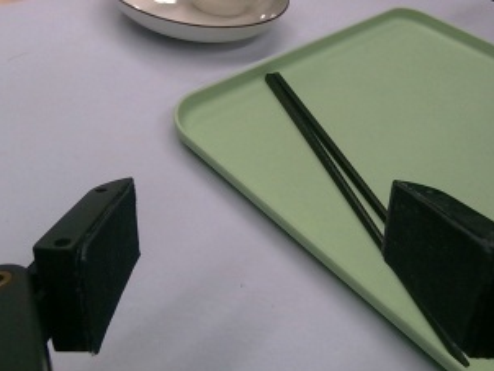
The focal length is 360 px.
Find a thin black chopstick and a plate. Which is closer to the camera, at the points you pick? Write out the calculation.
Thin black chopstick: pixel (318, 139), depth ≈ 25.5 cm
Plate: pixel (195, 28), depth ≈ 28.9 cm
Compare the depths: 25.5 < 28.9
Answer: thin black chopstick
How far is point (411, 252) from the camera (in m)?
0.090
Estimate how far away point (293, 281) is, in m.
0.186
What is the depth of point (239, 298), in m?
0.177
